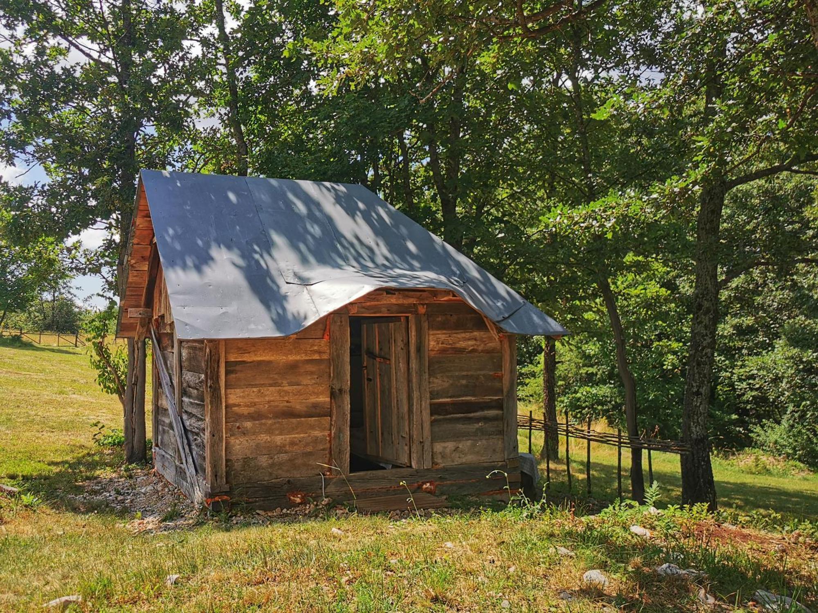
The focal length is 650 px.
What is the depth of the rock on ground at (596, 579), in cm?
464.1
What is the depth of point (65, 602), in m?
4.30
